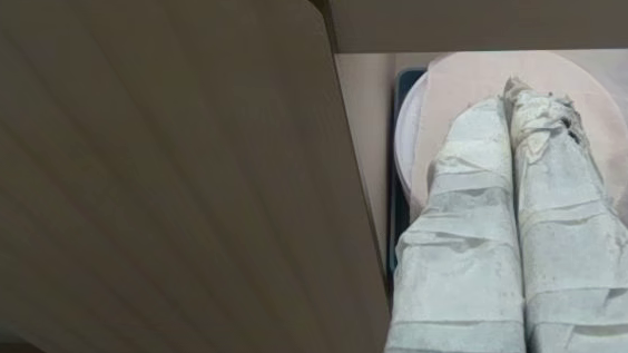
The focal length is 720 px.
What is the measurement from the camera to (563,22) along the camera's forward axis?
0.353 meters

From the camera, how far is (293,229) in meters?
0.569

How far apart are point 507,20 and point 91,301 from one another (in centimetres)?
52.3

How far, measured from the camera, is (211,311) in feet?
2.440

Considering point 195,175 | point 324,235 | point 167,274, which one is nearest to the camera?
point 195,175

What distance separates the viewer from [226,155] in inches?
18.79

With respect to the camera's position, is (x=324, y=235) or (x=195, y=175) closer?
(x=195, y=175)

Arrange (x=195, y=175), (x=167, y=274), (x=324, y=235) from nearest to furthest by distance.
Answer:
(x=195, y=175) → (x=324, y=235) → (x=167, y=274)

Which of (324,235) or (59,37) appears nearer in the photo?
(59,37)

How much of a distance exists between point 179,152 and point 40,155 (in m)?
0.089

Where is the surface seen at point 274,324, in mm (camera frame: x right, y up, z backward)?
(-38, -155, -769)

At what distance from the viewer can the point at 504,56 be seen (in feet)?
2.459

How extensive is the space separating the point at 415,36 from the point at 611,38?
0.107 meters

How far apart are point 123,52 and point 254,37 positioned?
0.234 ft

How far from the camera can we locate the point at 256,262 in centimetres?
62.9

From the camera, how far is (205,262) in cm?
63.5

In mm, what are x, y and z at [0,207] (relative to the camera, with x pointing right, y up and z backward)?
(-222, -22, -565)

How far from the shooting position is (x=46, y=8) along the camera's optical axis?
0.368m

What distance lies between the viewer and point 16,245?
625mm

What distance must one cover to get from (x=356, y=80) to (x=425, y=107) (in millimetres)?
275

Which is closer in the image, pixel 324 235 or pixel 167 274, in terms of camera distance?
pixel 324 235

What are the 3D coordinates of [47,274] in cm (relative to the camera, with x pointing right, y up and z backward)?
(-22.7, -8.5, -67.6)

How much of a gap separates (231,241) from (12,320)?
0.324 meters
